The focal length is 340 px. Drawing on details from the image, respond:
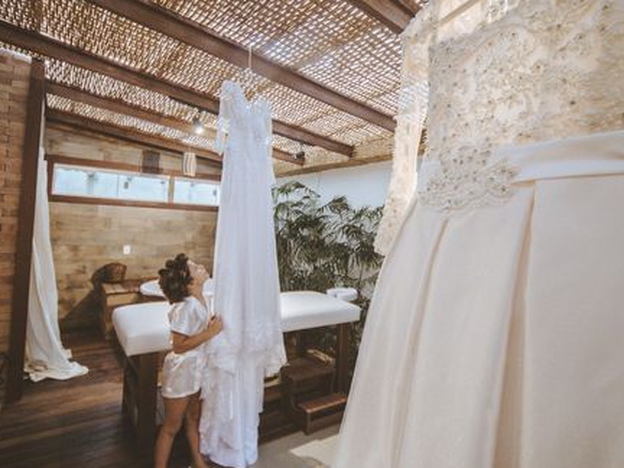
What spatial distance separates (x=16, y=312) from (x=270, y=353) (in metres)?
2.42

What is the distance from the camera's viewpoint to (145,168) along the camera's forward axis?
6.05m

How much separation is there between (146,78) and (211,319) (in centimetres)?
242

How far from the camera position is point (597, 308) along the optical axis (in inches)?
23.2

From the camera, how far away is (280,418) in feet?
10.1

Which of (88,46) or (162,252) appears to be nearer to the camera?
(88,46)

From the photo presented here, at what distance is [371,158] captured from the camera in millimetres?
4440

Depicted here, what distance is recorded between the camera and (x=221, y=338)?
2.18 metres

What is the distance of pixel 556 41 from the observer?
0.71 metres

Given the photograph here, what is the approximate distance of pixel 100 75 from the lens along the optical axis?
339 centimetres

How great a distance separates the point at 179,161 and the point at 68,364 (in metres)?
3.77

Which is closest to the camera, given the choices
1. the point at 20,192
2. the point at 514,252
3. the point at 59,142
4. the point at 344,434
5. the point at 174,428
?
the point at 514,252

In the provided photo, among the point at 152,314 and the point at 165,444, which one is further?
the point at 152,314

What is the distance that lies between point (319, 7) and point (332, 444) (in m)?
3.03

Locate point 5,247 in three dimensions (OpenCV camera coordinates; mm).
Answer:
(-2670, 96, 3092)

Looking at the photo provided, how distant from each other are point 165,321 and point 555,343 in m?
2.46

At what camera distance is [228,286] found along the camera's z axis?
2209 mm

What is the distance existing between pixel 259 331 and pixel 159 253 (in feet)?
14.9

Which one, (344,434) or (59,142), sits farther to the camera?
(59,142)

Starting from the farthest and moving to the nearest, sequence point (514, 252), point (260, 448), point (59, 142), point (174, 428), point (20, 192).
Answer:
point (59, 142)
point (20, 192)
point (260, 448)
point (174, 428)
point (514, 252)

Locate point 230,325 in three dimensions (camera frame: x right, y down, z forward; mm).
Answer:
(-504, 557, 2200)

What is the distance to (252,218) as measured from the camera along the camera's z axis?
7.48 feet

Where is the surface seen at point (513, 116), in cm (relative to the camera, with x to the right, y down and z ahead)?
(52, -31, 83)
